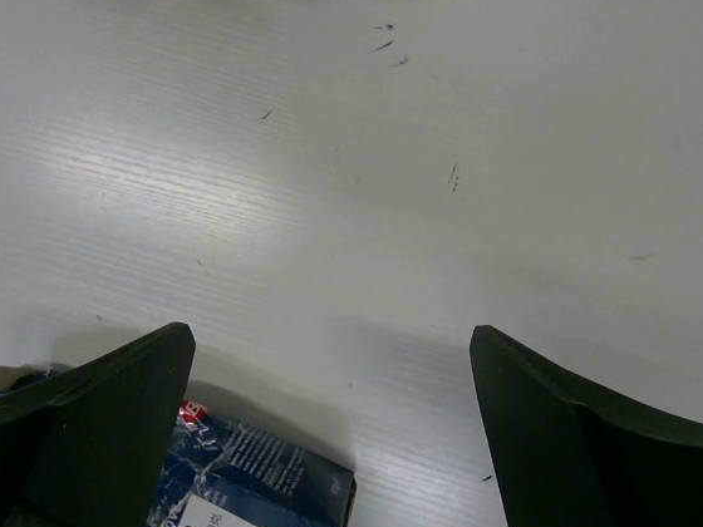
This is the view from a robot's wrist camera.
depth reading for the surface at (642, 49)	0.293 metres
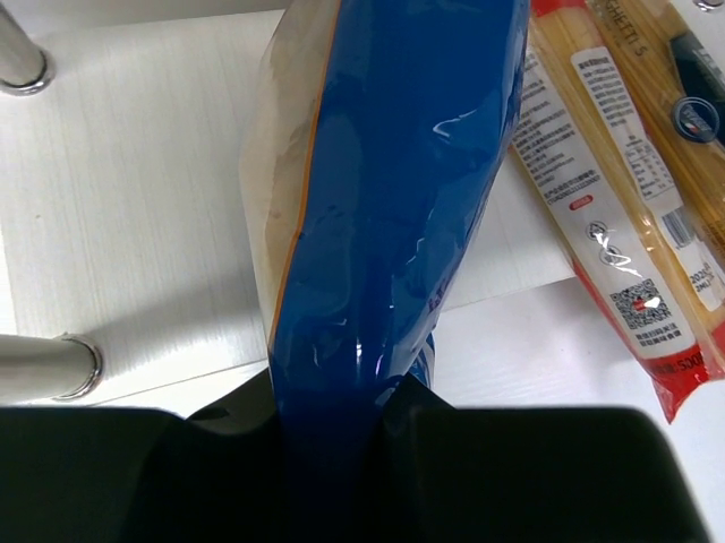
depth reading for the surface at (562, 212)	0.257 metres
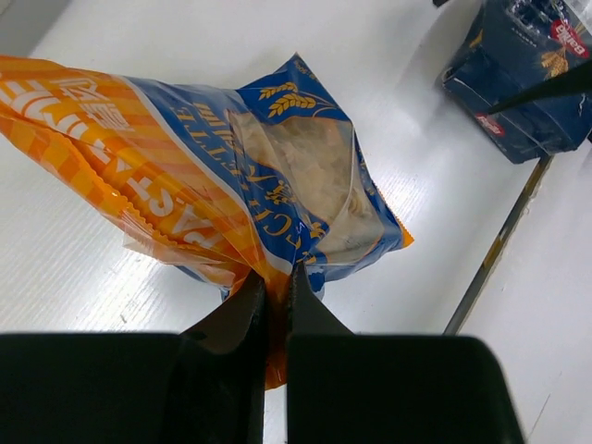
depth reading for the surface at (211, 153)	0.148 metres
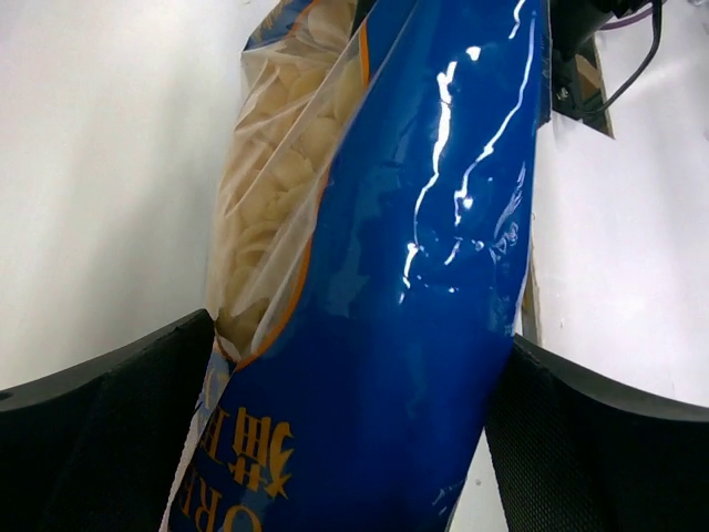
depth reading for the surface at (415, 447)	0.085 metres
